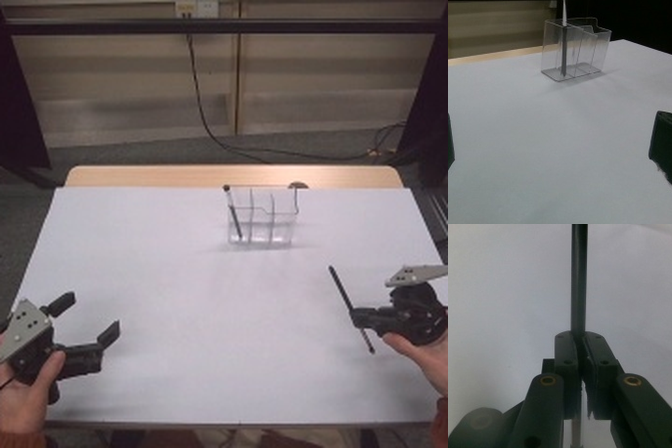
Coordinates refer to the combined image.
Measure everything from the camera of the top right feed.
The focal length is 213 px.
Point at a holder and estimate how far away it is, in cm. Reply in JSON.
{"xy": [577, 48], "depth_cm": 38.2}
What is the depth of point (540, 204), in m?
0.188
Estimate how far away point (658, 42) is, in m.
1.081
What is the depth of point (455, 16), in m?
1.413
